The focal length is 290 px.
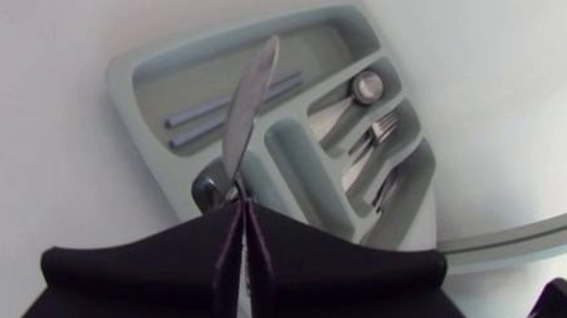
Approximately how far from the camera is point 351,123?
0.340 m

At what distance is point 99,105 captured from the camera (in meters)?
0.172

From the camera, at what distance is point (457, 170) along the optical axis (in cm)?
62.7

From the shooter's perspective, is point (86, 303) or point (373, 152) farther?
point (373, 152)

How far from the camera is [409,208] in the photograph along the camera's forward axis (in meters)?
0.346

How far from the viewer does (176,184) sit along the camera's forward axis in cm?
16.7

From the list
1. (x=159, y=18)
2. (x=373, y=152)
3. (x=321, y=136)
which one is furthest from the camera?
(x=373, y=152)

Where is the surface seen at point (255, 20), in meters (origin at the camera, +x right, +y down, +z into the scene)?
(-0.022, -0.119, 0.229)

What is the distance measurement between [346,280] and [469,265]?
1.828ft

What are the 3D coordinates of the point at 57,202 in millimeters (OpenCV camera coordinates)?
(-141, 32, 141)

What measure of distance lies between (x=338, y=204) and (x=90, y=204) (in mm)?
195

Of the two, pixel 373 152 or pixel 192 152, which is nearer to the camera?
pixel 192 152

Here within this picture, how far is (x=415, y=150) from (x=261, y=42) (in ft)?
0.891

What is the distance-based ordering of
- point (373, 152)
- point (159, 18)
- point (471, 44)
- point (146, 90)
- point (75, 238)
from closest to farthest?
point (75, 238) → point (146, 90) → point (159, 18) → point (373, 152) → point (471, 44)

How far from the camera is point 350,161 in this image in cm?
32.6

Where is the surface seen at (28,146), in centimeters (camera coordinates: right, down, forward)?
(-16.3, -0.4, 13.2)

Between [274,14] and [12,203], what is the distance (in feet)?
0.865

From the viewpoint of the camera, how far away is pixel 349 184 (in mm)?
324

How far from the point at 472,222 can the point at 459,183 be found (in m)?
0.143

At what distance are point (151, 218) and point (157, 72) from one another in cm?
10.9

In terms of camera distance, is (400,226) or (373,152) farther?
(373,152)

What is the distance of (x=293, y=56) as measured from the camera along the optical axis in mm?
320

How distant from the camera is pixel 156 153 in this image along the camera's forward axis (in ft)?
0.536
